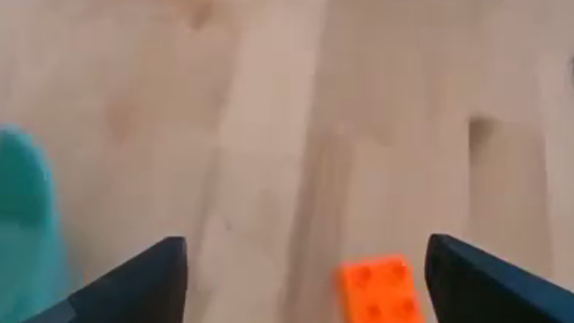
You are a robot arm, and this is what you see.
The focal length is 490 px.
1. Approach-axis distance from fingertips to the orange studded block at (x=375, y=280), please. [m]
Around 0.102 metres to go.
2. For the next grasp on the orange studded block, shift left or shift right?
Right for the orange studded block.
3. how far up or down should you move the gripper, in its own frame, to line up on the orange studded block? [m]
Shift 0.066 metres down to line up.
